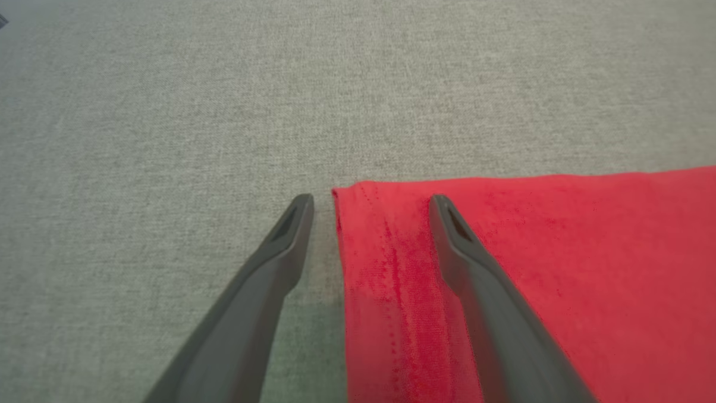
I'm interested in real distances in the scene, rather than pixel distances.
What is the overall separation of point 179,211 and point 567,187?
0.495 feet

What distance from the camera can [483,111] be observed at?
12.6 cm

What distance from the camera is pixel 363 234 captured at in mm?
106

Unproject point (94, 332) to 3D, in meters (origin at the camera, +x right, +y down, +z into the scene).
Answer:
(-0.092, 0.046, 0.101)

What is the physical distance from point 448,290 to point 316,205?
56 mm

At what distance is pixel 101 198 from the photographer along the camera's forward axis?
11.9 centimetres

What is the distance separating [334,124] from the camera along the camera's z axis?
0.126 meters

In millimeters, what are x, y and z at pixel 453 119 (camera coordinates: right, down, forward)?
(42, -36, 125)

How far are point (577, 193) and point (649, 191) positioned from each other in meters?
0.029

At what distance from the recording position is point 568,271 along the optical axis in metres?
0.098

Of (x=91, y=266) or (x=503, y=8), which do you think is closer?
(x=91, y=266)

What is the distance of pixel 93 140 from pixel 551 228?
0.646 ft

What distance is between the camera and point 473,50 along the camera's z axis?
0.459 ft

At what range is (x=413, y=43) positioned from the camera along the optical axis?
0.143m

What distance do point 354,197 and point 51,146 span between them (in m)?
0.145

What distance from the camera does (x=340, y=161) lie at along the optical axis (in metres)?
0.120

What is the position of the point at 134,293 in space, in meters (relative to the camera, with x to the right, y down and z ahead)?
(-0.080, 0.033, 0.105)

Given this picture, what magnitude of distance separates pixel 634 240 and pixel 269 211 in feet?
0.440

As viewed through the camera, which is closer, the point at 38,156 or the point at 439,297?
the point at 439,297

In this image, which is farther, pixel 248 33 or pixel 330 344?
pixel 248 33

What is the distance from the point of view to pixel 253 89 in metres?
0.135
